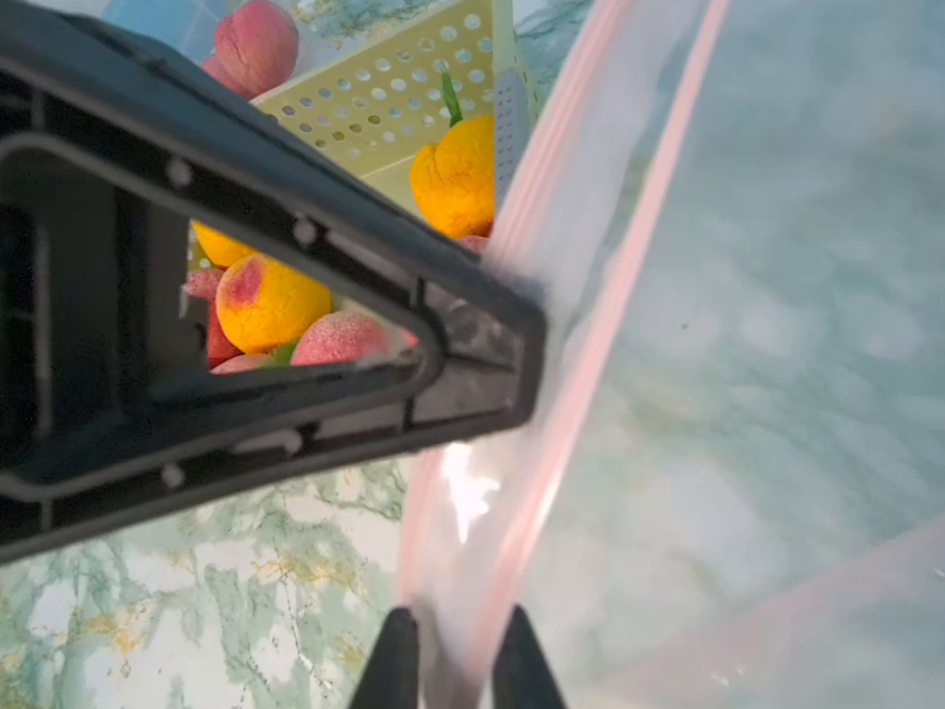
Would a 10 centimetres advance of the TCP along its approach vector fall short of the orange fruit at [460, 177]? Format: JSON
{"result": true}
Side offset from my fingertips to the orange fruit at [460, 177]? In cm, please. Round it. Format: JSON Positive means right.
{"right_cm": 1}
